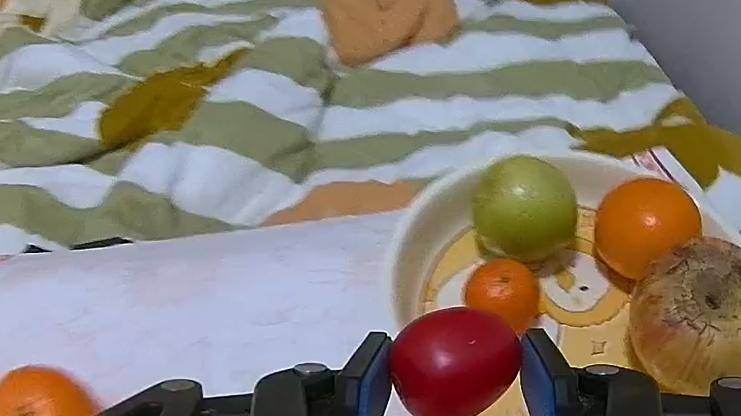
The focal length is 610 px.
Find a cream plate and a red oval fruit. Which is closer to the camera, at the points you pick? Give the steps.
Cream plate: at (433, 253), depth ≈ 31.1 cm
Red oval fruit: at (456, 359), depth ≈ 13.6 cm
Compare the depths: 13.6 < 31.1
Answer: red oval fruit
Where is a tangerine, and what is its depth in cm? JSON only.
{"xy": [645, 216], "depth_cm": 29.6}
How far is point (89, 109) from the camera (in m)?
0.645
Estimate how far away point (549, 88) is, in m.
0.775
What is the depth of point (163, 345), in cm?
26.4
